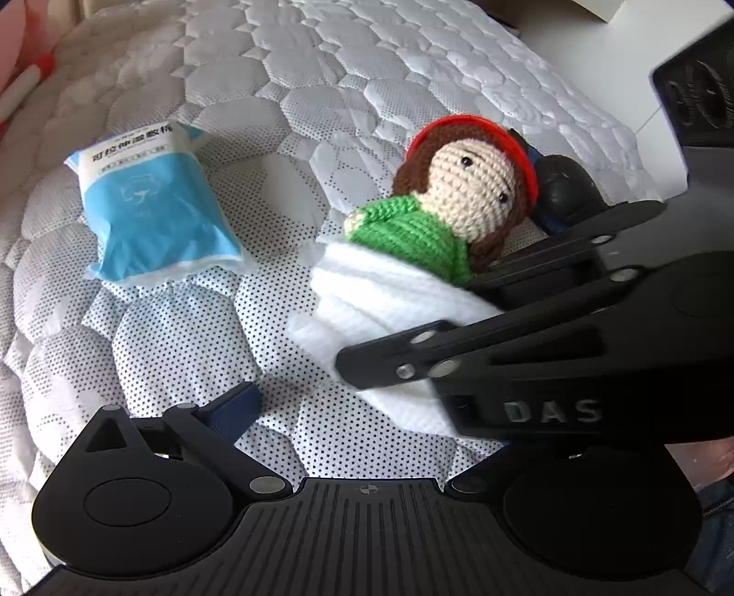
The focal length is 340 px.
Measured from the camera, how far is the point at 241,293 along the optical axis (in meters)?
0.164

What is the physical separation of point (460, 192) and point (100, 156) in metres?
0.183

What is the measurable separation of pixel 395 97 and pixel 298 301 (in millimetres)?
200

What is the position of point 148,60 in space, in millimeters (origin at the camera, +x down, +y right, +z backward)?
(-235, -211, -216)

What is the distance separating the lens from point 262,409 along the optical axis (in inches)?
5.78

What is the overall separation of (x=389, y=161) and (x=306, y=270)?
101 mm

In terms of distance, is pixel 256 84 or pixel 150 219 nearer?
pixel 150 219

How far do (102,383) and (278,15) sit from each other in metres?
0.405

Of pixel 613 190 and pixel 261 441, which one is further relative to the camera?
pixel 613 190

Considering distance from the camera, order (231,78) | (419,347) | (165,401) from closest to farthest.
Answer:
(419,347)
(165,401)
(231,78)

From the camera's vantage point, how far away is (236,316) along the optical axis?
6.33 inches

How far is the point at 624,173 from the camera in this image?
31.0 centimetres

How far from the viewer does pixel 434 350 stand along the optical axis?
0.100 m

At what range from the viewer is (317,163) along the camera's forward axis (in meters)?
0.203

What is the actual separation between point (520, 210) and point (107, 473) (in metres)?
0.199

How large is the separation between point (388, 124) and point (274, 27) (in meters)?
0.202

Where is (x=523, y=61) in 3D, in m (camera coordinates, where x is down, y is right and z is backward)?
(-0.355, 0.228, -0.369)

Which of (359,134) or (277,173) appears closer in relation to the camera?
(277,173)

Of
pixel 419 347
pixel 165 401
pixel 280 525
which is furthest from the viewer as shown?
pixel 165 401

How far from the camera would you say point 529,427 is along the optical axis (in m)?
0.070

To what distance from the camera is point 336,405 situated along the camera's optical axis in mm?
154

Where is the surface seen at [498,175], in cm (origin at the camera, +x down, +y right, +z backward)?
(-6.4, 6.5, -15.2)

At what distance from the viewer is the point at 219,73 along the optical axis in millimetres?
223
